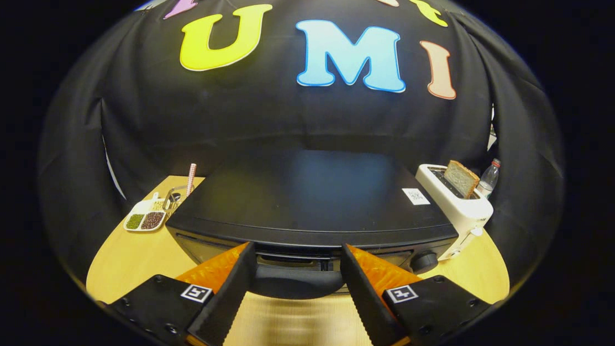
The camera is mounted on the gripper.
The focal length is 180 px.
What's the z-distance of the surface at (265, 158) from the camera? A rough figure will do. 11 inches
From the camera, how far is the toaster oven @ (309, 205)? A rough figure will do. 7 inches
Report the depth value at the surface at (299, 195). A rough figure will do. 8 inches
